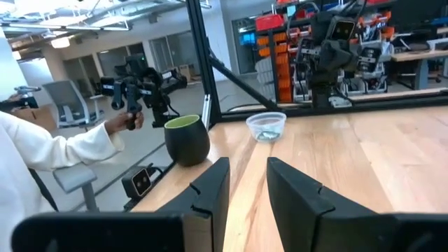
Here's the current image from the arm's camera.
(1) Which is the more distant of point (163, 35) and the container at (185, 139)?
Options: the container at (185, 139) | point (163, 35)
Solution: point (163, 35)
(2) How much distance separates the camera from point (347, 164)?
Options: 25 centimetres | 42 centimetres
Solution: 42 centimetres
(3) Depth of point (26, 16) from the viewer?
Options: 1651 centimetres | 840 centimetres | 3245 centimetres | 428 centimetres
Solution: 428 centimetres
